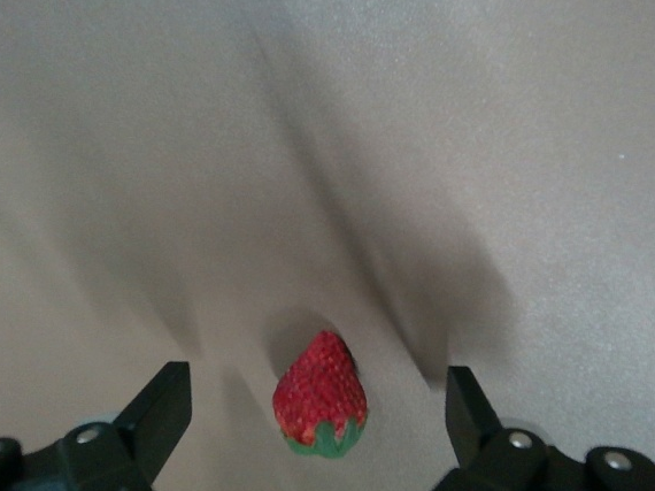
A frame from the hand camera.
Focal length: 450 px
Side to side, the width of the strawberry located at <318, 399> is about 3.1 cm.
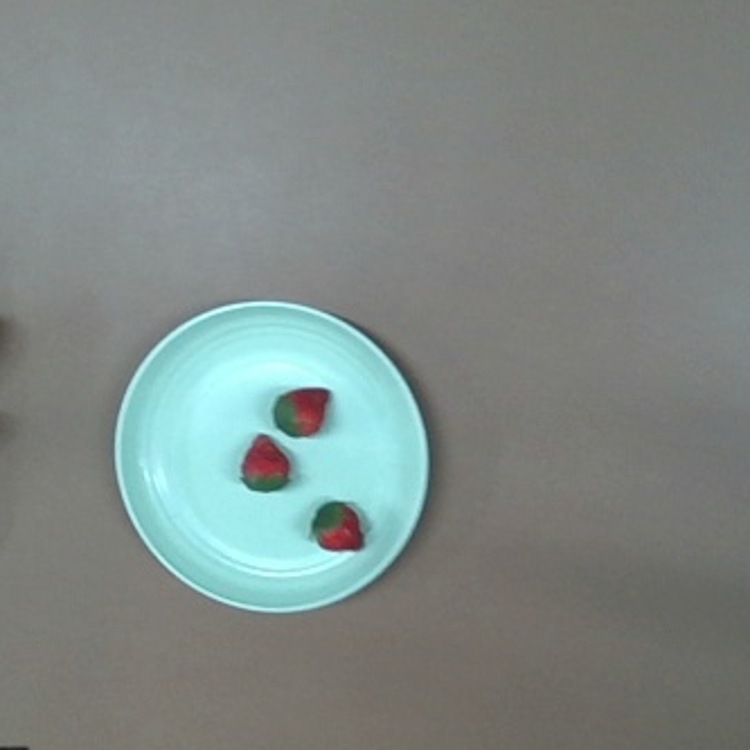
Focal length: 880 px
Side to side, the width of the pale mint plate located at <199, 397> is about 19.8 cm.
